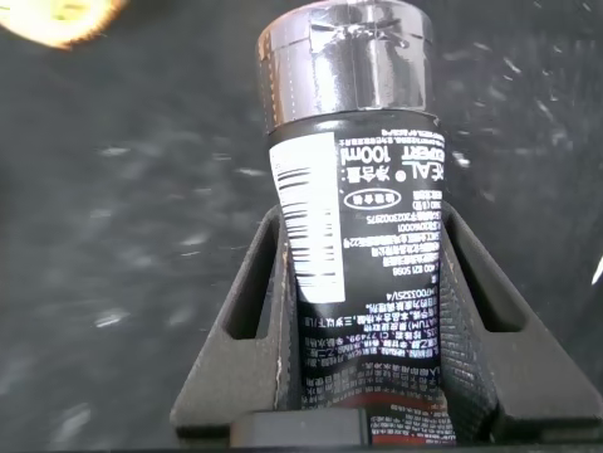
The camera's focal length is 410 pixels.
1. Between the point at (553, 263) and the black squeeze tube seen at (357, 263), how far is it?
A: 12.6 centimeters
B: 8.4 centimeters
A: 12.6 centimeters
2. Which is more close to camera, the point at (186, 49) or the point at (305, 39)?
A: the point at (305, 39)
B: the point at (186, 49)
A: the point at (305, 39)
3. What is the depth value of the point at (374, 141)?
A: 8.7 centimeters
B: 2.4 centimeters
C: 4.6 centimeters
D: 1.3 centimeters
A: 8.7 centimeters
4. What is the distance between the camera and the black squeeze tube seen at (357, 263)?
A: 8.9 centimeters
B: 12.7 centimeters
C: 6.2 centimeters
A: 8.9 centimeters
